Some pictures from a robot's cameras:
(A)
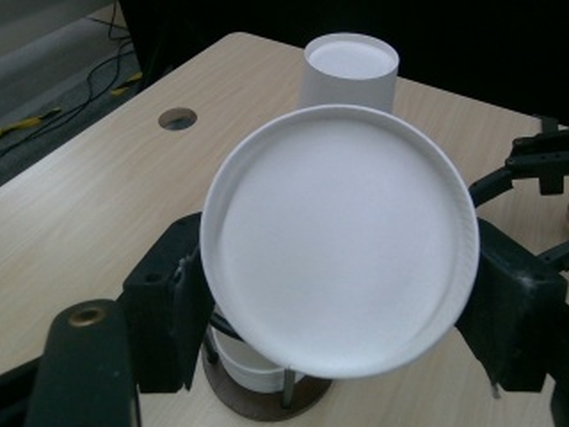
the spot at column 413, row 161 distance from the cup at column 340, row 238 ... 1 inch
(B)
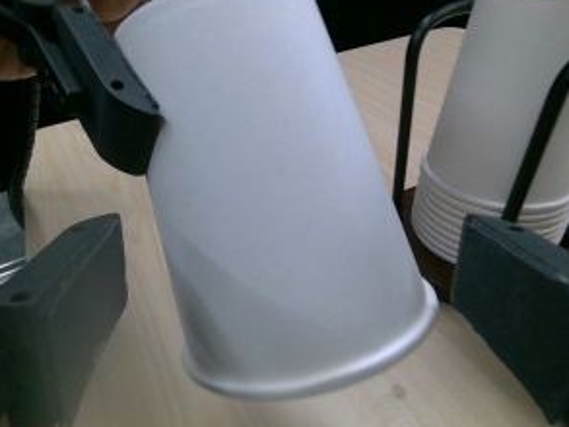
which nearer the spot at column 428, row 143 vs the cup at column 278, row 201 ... the cup at column 278, row 201
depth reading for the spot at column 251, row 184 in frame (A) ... 3 inches
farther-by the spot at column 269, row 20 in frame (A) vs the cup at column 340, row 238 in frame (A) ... 38 inches
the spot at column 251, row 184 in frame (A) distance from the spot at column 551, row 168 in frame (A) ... 13 inches
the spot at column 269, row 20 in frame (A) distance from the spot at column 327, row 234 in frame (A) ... 43 inches
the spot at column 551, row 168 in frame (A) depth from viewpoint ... 12 inches
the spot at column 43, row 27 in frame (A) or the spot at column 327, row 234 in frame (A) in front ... the spot at column 327, row 234 in frame (A)
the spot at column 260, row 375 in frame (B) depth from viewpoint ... 4 inches
